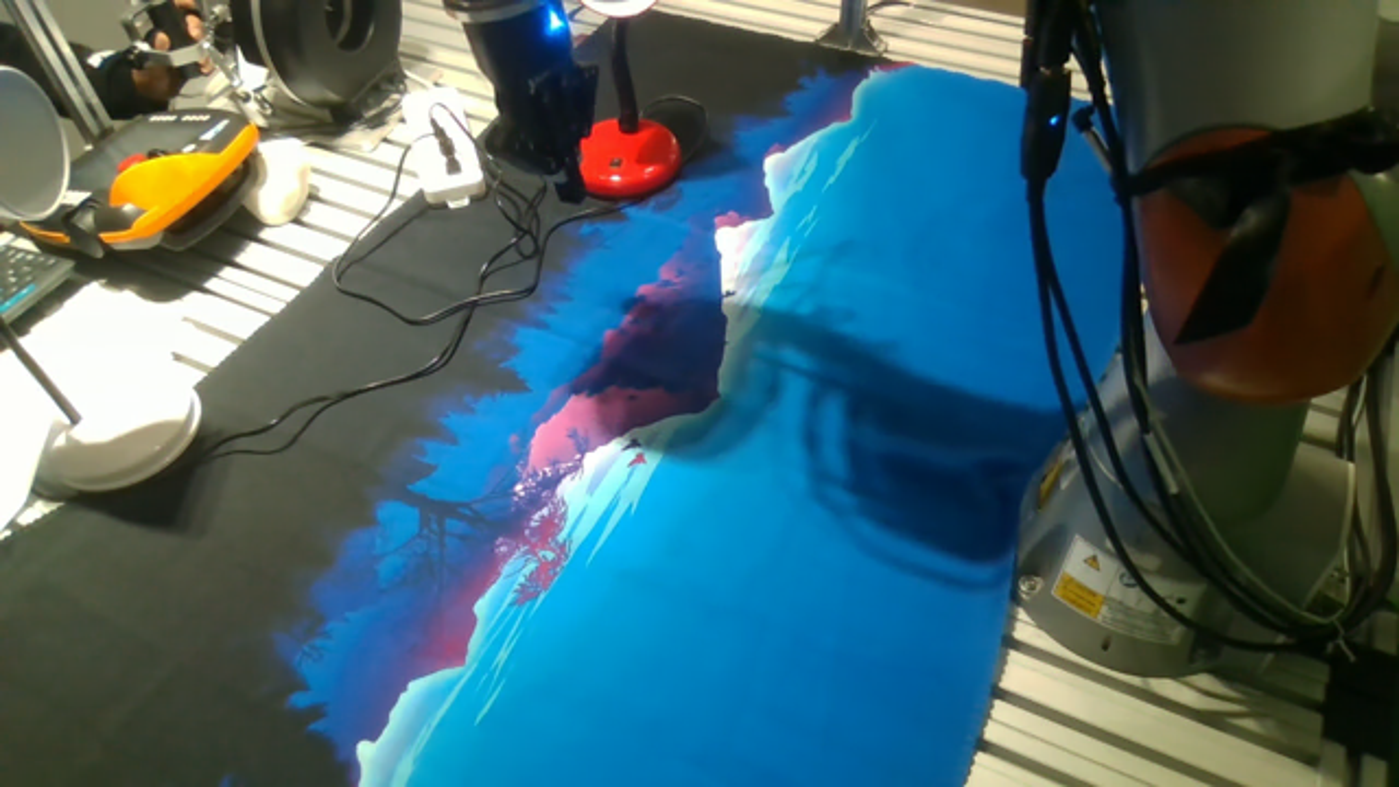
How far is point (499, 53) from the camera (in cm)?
71.6
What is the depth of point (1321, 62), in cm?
44.7
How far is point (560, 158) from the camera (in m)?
0.796
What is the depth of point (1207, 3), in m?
0.454
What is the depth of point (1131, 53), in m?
0.494
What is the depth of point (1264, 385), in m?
0.501
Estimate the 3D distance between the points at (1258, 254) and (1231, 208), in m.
0.025
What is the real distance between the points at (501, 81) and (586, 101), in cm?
9.4
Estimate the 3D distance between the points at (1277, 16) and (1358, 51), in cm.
4.0
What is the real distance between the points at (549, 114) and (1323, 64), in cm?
50.9
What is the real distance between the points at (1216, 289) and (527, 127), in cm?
49.7
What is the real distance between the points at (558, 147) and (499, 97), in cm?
6.4
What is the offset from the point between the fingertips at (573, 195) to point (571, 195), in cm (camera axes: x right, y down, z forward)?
0.0, 0.3, -1.6
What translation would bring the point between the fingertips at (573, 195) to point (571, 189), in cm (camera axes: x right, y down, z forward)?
0.1, -0.1, -2.1
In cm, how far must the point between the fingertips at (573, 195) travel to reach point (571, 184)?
2.5
